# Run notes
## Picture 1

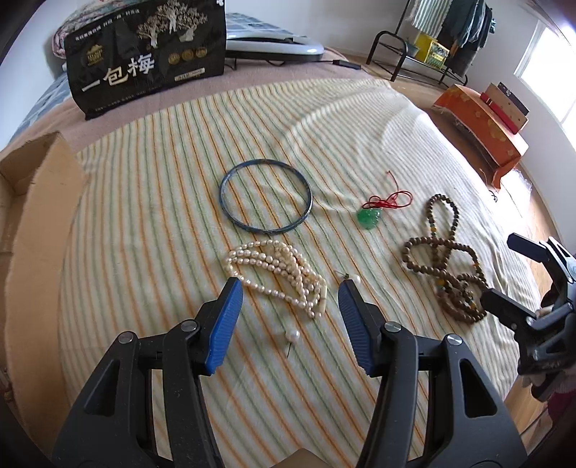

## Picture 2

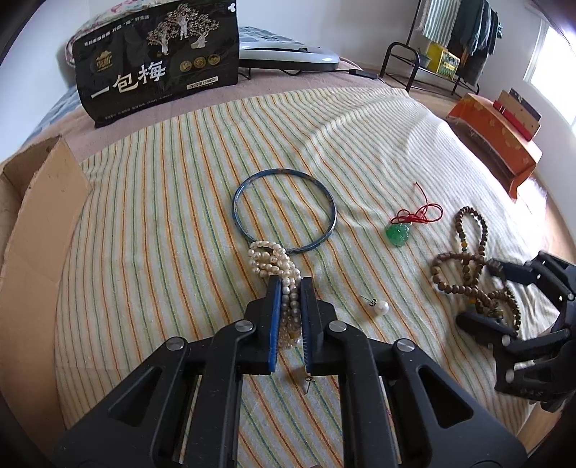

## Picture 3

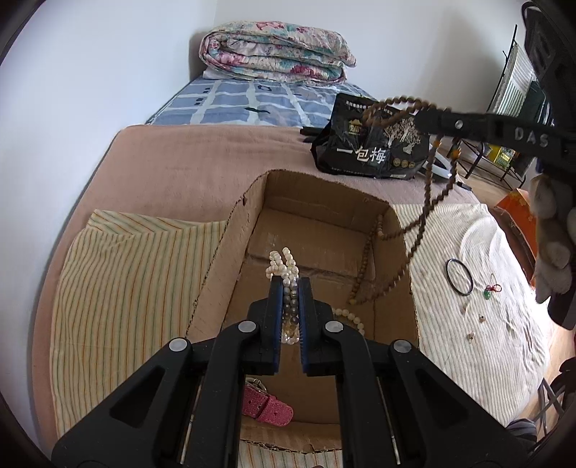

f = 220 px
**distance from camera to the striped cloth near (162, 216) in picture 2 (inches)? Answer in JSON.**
{"result_in": 5.3}

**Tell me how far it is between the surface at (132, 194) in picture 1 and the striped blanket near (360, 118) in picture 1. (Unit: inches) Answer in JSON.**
{"result_in": 10.4}

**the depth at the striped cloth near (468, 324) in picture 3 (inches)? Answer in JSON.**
{"result_in": 8.8}

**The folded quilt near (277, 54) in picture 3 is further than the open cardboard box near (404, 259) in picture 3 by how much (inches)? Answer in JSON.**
{"result_in": 23.2}

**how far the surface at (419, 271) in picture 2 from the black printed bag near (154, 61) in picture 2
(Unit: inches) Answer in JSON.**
{"result_in": 14.5}

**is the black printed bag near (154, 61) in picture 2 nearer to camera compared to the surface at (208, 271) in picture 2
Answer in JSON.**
{"result": false}

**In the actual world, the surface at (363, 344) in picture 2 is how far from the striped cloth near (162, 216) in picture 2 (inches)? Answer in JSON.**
{"result_in": 5.6}

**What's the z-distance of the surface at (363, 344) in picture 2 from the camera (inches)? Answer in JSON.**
{"result_in": 2.5}

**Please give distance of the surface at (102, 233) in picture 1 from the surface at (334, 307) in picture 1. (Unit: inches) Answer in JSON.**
{"result_in": 7.0}

